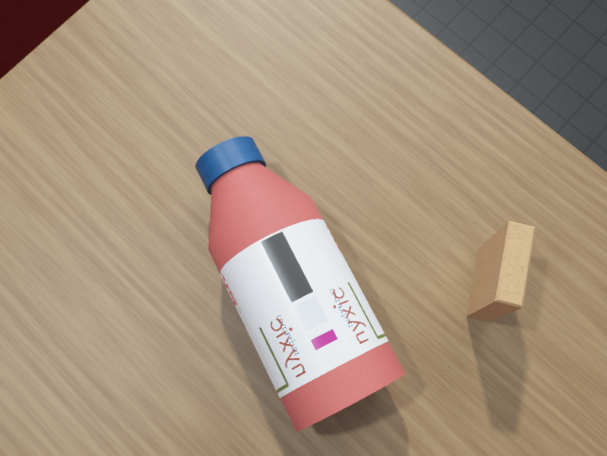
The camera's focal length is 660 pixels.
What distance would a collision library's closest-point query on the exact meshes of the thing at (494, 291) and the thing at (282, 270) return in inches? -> approx. 1.7 inches
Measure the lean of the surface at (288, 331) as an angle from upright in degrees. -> approx. 66 deg
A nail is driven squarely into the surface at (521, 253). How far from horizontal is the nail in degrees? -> approx. 90 deg
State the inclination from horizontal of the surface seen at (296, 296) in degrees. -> approx. 4 deg
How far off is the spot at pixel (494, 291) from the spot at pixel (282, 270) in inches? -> approx. 3.4 inches
